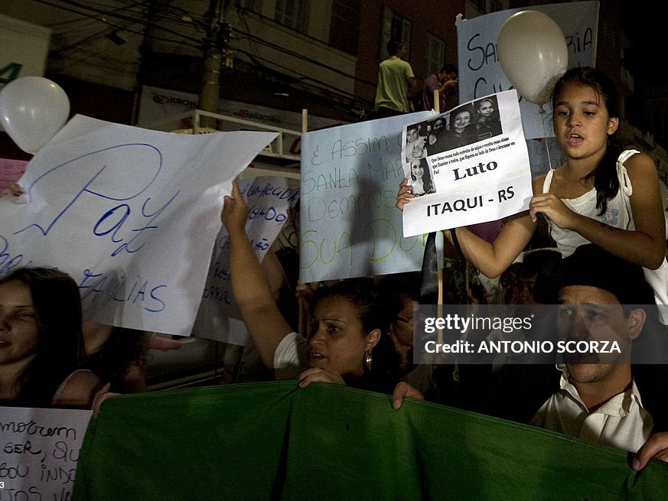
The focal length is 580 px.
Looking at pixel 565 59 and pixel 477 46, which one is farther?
pixel 477 46

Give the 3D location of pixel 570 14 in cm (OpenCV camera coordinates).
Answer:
(102, -102, 249)

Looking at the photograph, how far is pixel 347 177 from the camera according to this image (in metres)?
2.36

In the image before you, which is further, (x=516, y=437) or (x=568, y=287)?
(x=568, y=287)

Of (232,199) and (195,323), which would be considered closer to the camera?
(232,199)

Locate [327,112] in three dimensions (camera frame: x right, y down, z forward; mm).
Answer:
(-147, -3325, 13892)

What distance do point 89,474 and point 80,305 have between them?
631mm

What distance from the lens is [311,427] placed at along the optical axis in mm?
1431

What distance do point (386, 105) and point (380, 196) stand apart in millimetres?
3843

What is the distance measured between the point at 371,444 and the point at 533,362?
55cm

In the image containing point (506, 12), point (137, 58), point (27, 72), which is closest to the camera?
point (506, 12)

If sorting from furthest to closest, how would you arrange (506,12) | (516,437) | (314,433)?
(506,12) → (314,433) → (516,437)

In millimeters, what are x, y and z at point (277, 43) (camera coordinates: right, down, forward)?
(-1228, -4482, 12490)

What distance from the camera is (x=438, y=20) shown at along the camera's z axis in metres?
14.1

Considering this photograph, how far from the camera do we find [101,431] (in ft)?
5.14

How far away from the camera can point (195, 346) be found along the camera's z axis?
531cm

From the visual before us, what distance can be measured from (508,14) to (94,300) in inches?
78.4

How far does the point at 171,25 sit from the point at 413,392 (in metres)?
10.9

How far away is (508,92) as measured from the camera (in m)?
1.69

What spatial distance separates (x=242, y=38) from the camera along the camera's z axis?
11.8 metres

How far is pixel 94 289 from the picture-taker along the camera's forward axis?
2029mm

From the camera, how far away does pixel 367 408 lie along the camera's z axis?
52.9 inches

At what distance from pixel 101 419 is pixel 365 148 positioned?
1.39 metres
